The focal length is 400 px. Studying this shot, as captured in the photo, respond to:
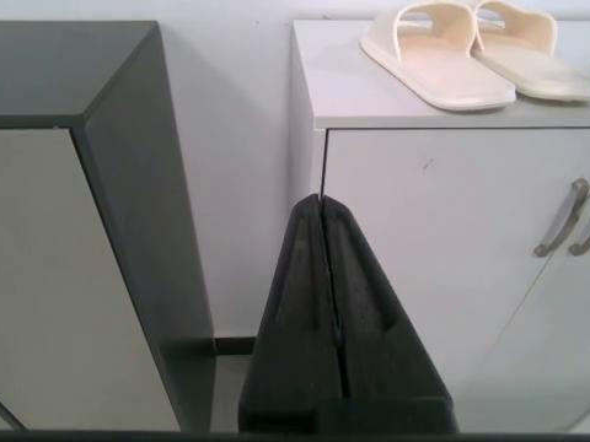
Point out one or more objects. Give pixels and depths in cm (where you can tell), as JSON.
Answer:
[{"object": "dark cabinet", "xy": [19, 184], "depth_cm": 31.0}, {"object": "cream slippers", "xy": [473, 49]}]

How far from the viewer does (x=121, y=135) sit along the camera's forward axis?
0.362 metres

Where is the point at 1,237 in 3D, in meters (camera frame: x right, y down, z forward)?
(-0.254, 0.014, 0.339)

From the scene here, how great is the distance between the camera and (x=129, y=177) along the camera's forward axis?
0.385 m

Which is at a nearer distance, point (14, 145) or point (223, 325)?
point (14, 145)

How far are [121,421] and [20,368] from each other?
0.568 feet

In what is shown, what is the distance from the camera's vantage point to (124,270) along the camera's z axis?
0.379 m

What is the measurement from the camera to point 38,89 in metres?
0.320

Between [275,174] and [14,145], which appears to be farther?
[275,174]

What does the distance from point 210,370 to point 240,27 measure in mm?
632

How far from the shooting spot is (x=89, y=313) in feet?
1.339

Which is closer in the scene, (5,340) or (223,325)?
(5,340)

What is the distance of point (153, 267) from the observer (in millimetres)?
449

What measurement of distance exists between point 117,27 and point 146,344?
36.6 cm

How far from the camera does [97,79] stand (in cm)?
34.1

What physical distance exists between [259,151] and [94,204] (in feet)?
1.034

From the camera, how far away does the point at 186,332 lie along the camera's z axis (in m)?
0.608

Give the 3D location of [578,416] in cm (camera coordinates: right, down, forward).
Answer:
(47.3, 32.7, 66.3)
